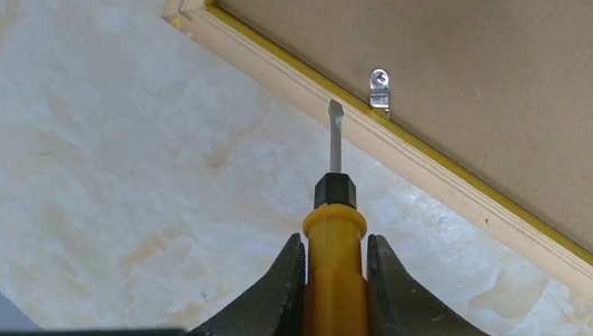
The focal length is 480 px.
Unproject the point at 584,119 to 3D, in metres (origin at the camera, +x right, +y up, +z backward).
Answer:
(0.114, 0.019, -0.181)

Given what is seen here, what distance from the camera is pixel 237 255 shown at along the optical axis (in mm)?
288

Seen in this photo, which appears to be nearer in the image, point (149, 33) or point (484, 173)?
point (484, 173)

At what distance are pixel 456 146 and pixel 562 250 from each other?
6.9cm

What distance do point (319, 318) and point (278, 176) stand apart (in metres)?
0.146

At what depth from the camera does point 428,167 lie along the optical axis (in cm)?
20.6

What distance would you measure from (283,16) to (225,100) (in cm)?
5.8

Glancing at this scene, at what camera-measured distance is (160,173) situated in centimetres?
27.7

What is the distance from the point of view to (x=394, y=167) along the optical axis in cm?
21.1

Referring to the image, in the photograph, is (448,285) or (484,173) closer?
(484,173)

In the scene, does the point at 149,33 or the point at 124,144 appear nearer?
the point at 149,33

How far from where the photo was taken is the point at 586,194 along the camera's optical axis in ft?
0.636

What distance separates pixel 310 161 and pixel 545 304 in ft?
0.465

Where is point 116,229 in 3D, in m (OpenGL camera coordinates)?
(-0.112, -0.039, -0.311)

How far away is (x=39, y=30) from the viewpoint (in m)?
0.259

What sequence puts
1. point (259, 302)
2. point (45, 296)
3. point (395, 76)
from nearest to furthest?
1. point (259, 302)
2. point (395, 76)
3. point (45, 296)

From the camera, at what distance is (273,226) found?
0.883ft

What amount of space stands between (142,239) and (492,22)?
23.5cm

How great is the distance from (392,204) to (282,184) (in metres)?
0.058

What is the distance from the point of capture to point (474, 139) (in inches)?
7.90

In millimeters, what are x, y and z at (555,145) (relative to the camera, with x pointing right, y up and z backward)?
(107, 10, -190)

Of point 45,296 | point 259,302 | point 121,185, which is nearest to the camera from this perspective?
point 259,302

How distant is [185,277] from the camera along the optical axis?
311 millimetres
